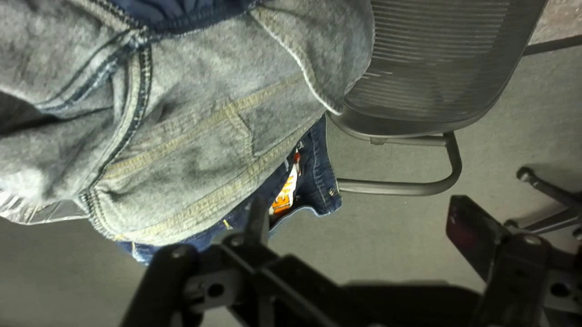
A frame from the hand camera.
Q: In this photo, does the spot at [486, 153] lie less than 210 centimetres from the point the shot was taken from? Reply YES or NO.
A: YES
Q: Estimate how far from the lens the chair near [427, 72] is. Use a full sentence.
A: The distance from the camera to the chair near [427, 72] is 81.4 centimetres.
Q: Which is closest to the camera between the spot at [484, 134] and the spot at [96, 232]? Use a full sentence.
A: When the spot at [484, 134] and the spot at [96, 232] are compared by distance to the camera, the closer is the spot at [484, 134].
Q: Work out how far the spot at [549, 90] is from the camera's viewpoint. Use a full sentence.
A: Looking through the camera, the spot at [549, 90] is about 117.7 centimetres away.
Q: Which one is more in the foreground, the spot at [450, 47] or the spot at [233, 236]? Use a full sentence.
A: In this photo, of the spot at [450, 47] and the spot at [233, 236], the one closer to the camera is the spot at [233, 236].
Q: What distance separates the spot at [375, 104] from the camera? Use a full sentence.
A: The spot at [375, 104] has a depth from the camera of 79.7 centimetres.
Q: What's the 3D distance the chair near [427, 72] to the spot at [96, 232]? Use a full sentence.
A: Measured point to point, the chair near [427, 72] and the spot at [96, 232] are 220.0 centimetres apart.
